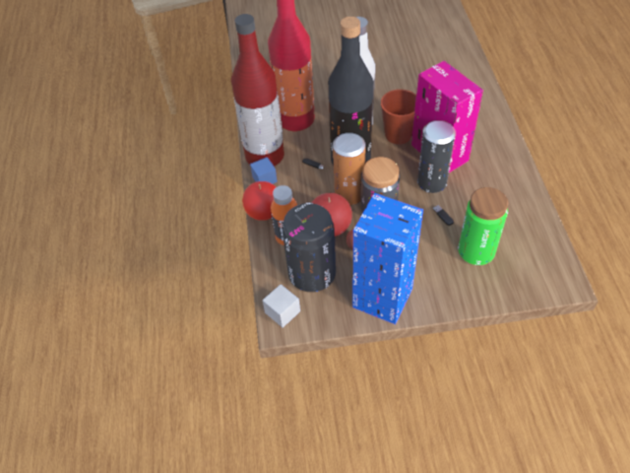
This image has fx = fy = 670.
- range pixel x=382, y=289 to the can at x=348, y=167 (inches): 9.2
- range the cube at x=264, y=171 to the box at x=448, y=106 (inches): 13.5
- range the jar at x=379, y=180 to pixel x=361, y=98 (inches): 5.5
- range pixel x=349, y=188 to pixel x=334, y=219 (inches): 3.1
